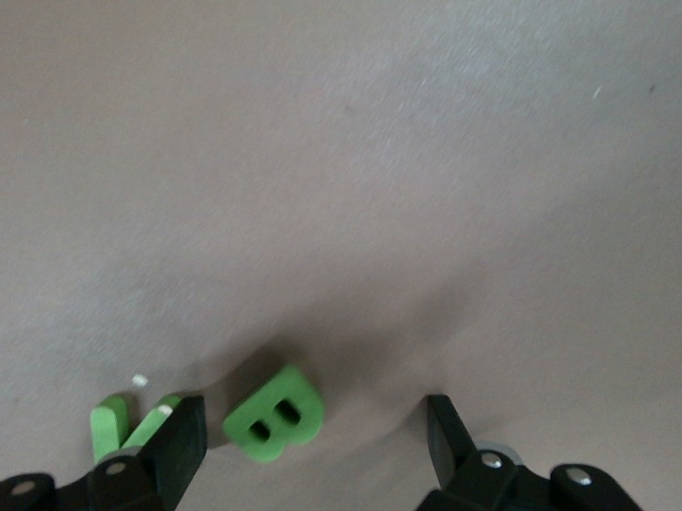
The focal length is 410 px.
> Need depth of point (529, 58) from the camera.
0.133 m, roughly.
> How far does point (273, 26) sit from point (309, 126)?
Best guess: 0.034 m.
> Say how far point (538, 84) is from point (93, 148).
approx 0.149 m
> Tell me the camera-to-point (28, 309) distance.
0.144 m.
